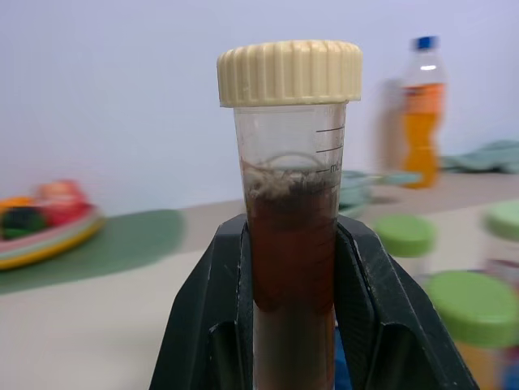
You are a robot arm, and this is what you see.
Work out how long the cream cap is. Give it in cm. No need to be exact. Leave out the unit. 3
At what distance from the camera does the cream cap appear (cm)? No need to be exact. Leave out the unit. 6
